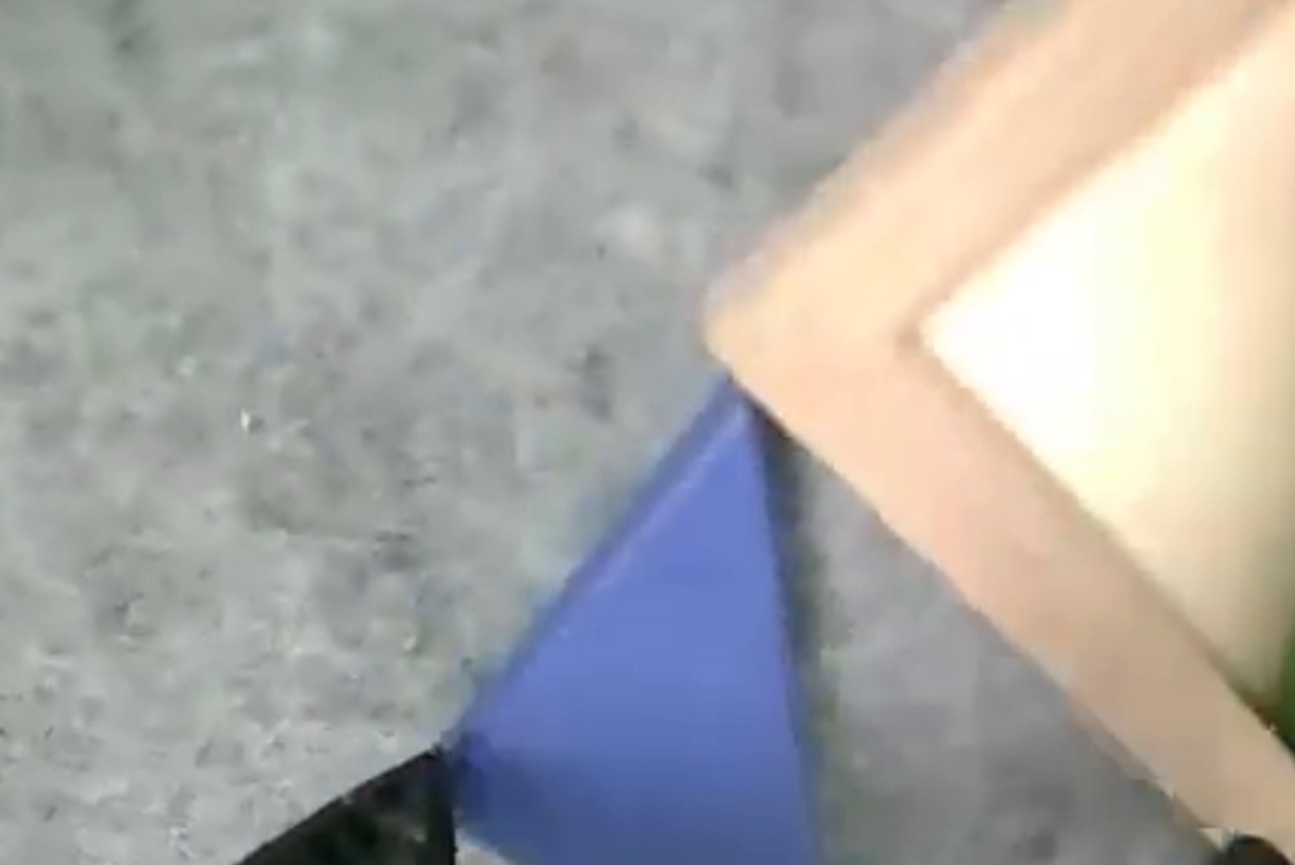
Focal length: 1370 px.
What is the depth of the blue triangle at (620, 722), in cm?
12.3
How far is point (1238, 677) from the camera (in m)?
0.121
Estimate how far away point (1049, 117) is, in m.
0.093
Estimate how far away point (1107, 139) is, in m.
0.096
